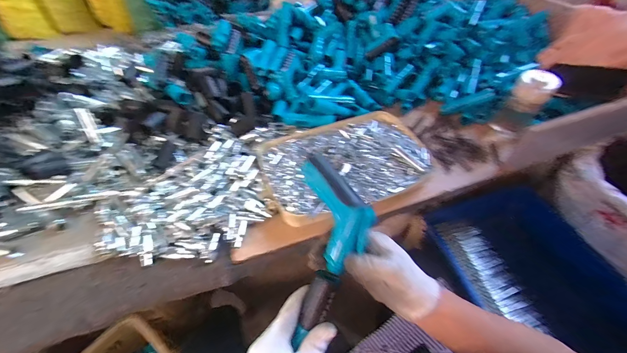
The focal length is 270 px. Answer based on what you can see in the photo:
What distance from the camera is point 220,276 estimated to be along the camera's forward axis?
45.0cm

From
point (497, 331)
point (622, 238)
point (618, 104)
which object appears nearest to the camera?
point (497, 331)

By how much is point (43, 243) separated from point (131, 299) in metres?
0.222

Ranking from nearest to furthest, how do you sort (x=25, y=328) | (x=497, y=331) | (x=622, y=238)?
(x=497, y=331), (x=25, y=328), (x=622, y=238)

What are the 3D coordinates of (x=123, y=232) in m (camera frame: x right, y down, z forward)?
(-0.348, 0.103, 0.492)

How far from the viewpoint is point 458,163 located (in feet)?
2.057

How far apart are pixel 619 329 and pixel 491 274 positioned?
0.901ft

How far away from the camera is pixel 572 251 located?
66.1cm

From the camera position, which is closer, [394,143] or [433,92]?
[394,143]

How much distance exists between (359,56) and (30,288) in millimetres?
913

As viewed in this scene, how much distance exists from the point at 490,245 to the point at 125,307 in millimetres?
856

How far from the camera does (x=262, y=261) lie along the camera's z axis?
47.2cm

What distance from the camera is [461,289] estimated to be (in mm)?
628

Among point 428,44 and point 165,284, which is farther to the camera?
point 428,44

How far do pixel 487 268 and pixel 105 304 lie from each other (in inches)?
32.81

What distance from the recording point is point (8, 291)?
437mm

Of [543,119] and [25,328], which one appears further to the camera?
[543,119]

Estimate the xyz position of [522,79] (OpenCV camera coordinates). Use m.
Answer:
(0.461, -0.213, 0.592)

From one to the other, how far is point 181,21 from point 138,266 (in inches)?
90.01

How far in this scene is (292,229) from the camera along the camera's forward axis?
49.2 centimetres

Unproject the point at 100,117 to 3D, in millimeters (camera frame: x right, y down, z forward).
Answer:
(-530, -147, 668)

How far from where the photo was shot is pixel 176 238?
48.3 cm

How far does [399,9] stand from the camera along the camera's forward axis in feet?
2.794
